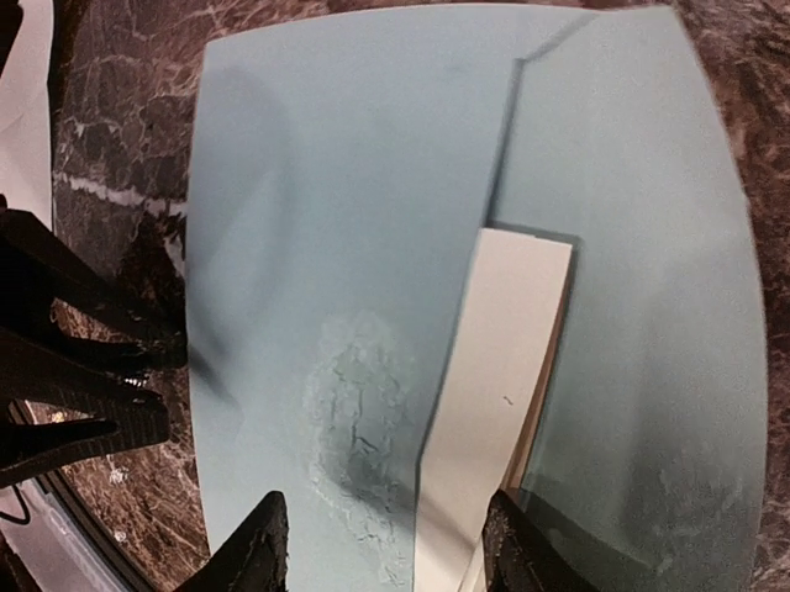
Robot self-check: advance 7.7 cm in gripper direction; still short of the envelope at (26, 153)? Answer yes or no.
Yes.
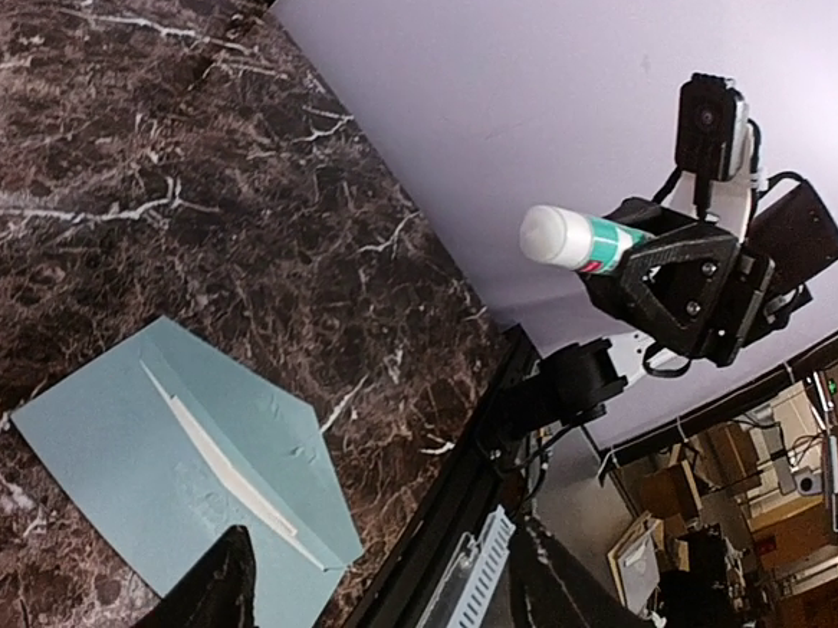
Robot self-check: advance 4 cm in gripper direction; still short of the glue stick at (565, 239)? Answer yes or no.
Yes.
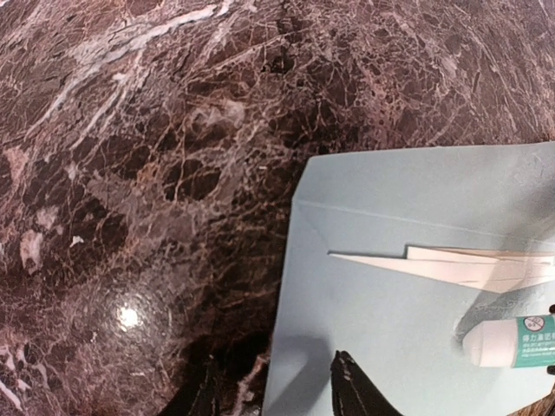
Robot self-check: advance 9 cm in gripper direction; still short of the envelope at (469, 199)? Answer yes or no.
No.
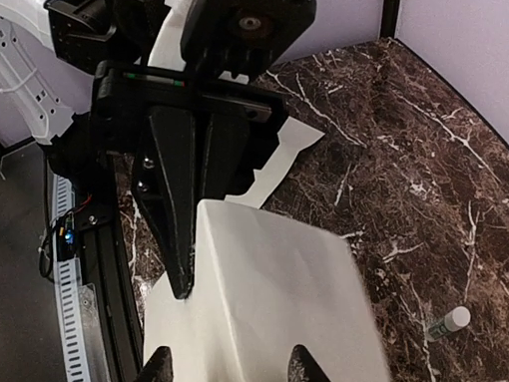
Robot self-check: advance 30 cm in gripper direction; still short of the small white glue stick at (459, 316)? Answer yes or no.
No.
